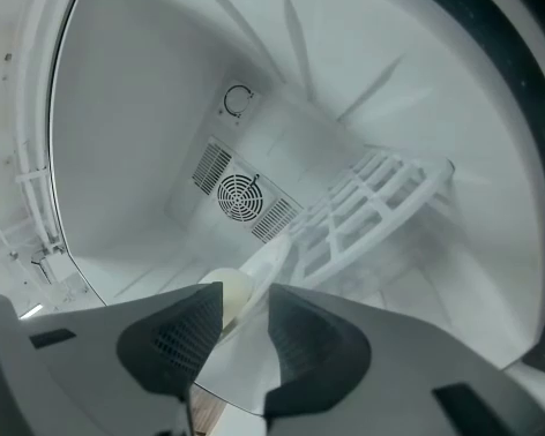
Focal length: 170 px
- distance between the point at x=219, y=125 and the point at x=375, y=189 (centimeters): 23.0
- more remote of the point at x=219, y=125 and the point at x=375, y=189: point at x=219, y=125
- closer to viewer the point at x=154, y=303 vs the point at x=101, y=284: point at x=154, y=303
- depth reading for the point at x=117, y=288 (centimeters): 20.5
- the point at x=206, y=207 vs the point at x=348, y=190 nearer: point at x=348, y=190
